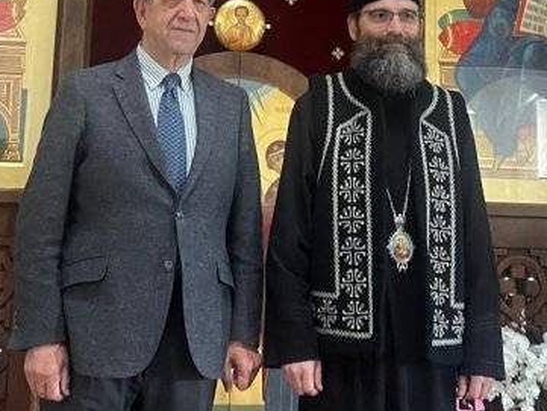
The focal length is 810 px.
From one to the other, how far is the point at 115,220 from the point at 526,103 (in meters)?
2.36

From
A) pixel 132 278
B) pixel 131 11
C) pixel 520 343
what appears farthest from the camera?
pixel 131 11

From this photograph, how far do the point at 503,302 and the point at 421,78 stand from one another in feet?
5.23

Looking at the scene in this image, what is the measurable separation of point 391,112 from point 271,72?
5.91ft

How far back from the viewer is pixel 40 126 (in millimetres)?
3287

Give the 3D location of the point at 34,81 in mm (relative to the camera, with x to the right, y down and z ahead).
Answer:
(-985, -511, 3300)

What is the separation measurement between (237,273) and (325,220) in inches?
10.8

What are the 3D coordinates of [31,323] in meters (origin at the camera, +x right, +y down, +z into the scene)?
(-0.51, 0.25, 1.72)

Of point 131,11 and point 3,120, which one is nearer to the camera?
point 3,120

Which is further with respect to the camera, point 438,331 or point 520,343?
point 520,343

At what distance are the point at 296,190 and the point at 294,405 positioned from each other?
1802 mm

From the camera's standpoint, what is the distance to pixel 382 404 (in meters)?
1.98

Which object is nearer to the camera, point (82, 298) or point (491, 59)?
point (82, 298)

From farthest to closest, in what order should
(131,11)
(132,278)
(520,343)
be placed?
1. (131,11)
2. (520,343)
3. (132,278)

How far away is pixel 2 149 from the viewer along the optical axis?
3.25m

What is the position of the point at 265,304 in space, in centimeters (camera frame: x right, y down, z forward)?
(-2, 25, 205)

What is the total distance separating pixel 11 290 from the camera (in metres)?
3.17

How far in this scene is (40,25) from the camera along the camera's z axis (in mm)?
3328

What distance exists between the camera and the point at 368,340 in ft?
6.39

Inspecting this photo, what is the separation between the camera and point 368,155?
2061 mm

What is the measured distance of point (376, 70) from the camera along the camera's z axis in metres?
2.07

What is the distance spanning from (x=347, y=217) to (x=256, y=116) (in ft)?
6.06

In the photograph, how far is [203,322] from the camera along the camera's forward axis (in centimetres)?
177
